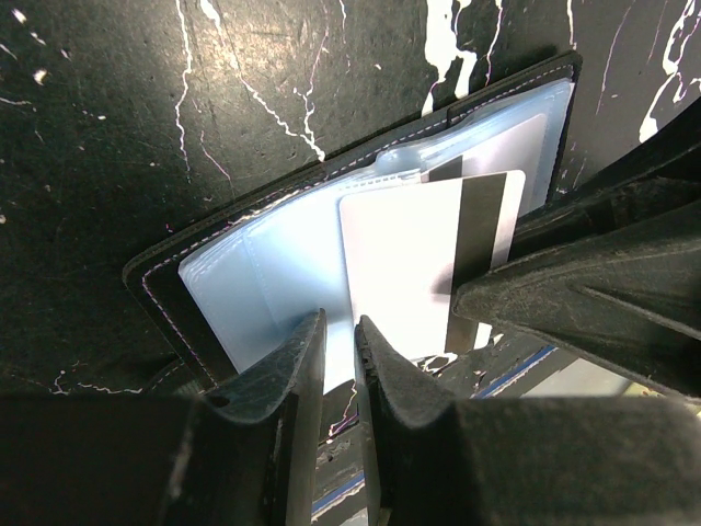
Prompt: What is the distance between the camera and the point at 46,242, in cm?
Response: Approximately 9.1 centimeters.

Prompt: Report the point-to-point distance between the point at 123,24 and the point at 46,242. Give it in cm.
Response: Approximately 4.7 centimeters.

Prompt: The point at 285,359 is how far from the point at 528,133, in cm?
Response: Approximately 10.8 centimeters.

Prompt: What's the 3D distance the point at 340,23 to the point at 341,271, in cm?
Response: Approximately 7.0 centimeters.

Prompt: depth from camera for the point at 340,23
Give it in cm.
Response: Approximately 9.9 centimeters.

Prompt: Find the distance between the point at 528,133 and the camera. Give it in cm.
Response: Approximately 14.1 centimeters.

